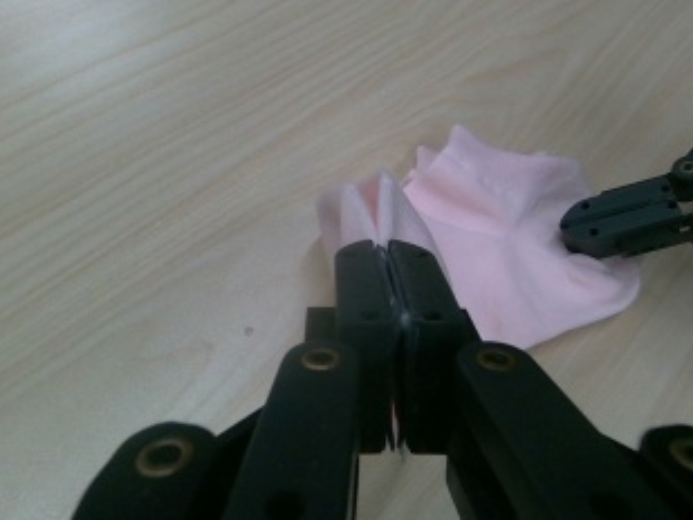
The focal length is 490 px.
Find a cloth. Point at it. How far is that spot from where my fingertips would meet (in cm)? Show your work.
Where the fingertips would meet: at (375, 283), depth ≈ 11.4 cm
Cloth: at (483, 200), depth ≈ 19.7 cm
Ahead = object depth - fingertip depth = 19.7 - 11.4 = 8.3 cm
Right of the fingertips ≈ 5.1 cm
Down from the fingertips ≈ -2.8 cm
Straight-line distance = sqrt(ahead^2 + right^2 + down^2) = sqrt(8.3^2 + 5.1^2 + (-2.8)^2) = 10.1 cm
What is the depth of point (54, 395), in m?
0.158
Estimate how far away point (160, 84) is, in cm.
21.6
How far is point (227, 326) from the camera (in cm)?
17.6
